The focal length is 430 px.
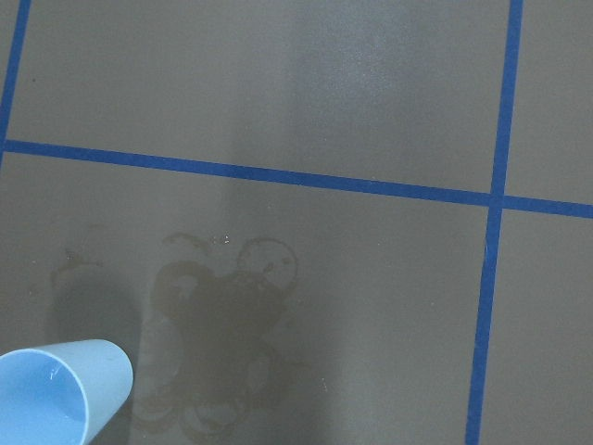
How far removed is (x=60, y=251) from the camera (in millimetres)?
341

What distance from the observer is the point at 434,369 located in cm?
31.8

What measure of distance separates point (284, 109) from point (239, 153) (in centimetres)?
5.0

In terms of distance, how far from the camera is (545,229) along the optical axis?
12.59 inches

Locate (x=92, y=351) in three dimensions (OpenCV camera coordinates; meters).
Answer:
(-0.140, 0.089, 0.291)

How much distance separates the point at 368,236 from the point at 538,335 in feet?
0.473

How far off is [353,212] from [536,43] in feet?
0.632

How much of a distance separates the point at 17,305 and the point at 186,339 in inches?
5.54

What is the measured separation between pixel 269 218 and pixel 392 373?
0.149 metres

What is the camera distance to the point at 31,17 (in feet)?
1.164

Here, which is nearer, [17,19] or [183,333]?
[183,333]

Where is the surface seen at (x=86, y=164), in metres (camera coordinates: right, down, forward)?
(-0.169, -0.045, 0.344)

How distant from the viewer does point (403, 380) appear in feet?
1.047

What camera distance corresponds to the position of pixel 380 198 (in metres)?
0.328

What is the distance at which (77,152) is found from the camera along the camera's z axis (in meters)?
0.345

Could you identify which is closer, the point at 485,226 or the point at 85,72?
the point at 485,226

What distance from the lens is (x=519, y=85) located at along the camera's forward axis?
32.8cm

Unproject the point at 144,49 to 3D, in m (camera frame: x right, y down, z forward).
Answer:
(-0.124, -0.139, 0.347)

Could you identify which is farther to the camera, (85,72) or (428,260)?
(85,72)

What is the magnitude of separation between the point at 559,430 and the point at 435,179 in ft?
0.672

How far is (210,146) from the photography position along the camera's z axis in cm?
33.9
